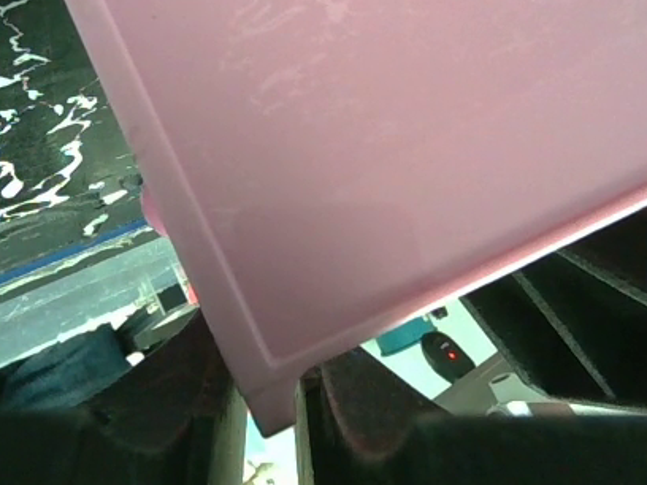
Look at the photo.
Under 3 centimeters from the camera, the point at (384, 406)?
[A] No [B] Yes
A
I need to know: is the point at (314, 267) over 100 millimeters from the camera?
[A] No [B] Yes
A
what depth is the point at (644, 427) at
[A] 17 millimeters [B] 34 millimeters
B
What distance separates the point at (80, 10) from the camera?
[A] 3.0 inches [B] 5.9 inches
A
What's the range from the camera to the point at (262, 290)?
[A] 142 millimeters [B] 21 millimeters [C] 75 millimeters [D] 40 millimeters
C
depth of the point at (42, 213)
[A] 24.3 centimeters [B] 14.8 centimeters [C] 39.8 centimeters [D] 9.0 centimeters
A
